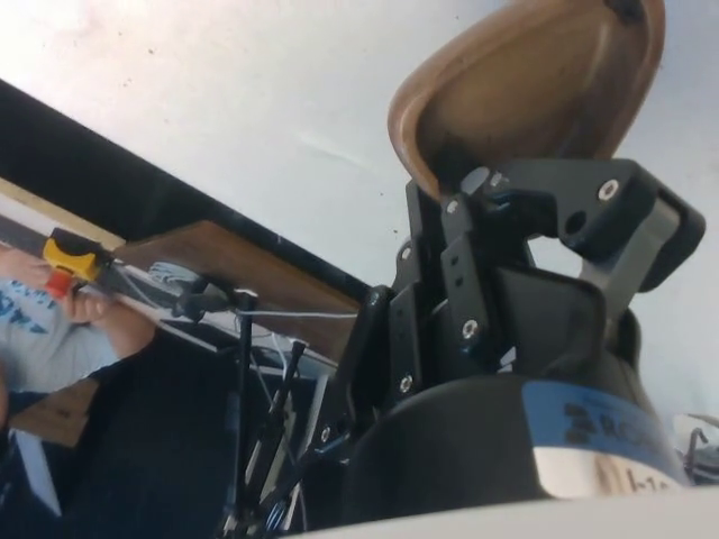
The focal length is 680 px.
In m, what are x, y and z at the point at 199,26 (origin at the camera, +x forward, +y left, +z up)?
(0.383, 0.090, 0.142)

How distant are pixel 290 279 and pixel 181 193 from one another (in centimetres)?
18.0

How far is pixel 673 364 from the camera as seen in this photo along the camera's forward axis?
644 millimetres

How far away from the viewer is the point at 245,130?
0.481 meters

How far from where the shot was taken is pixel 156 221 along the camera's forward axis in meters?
1.001

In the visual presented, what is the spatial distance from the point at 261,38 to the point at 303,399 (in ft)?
4.278

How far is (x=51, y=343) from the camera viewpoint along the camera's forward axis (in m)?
1.703

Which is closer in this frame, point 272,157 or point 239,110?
point 239,110

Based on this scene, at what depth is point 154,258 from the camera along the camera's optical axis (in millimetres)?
1065

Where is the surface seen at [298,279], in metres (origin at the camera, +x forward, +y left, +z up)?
(0.909, 0.085, 0.003)

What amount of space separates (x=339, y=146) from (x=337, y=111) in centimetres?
4.2

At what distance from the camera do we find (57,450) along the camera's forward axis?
3.109 metres

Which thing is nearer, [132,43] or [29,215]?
[132,43]

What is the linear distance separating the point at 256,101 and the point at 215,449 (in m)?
2.389

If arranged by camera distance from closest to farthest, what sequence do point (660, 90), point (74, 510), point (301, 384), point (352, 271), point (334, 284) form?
point (660, 90)
point (352, 271)
point (334, 284)
point (301, 384)
point (74, 510)

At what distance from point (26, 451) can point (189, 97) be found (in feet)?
10.634

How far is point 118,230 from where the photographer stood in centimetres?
116.0

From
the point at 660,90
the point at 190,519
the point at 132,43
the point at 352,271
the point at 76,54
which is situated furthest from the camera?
the point at 190,519

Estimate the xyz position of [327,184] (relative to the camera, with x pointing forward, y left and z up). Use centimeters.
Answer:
(51.7, 2.6, 7.4)

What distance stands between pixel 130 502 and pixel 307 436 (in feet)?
5.219

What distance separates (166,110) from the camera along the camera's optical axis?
1.613ft

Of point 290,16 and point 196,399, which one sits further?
point 196,399

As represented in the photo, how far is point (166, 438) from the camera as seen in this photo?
2.801 m
